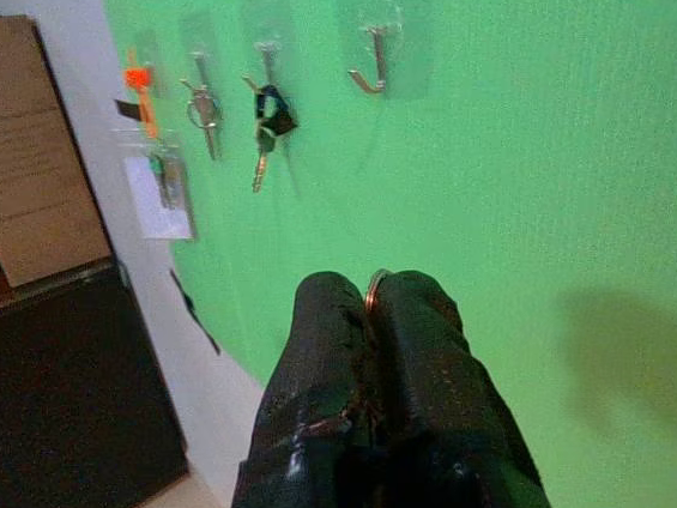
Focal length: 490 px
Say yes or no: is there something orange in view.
yes, there is
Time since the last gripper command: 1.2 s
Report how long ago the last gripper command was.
1.2 s
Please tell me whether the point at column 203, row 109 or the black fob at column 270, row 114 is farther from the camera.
The point at column 203, row 109.
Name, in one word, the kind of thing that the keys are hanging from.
hooks
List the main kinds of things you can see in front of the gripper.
keys, hooks, green board, gripper fingers
